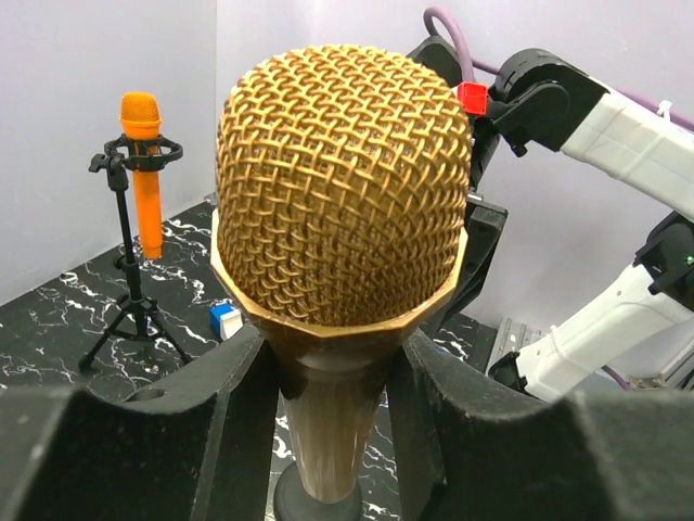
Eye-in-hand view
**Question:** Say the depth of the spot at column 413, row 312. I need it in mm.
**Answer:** The depth is 73 millimetres.

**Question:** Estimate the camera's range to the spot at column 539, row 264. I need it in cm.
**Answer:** About 77.5 centimetres from the camera.

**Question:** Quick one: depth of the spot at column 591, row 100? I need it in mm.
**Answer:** It's 326 millimetres away.

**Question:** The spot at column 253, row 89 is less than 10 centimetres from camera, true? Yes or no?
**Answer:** Yes

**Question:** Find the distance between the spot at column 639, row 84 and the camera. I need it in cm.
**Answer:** About 58.2 centimetres.

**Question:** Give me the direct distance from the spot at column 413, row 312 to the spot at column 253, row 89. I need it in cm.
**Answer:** I get 4.4 centimetres.

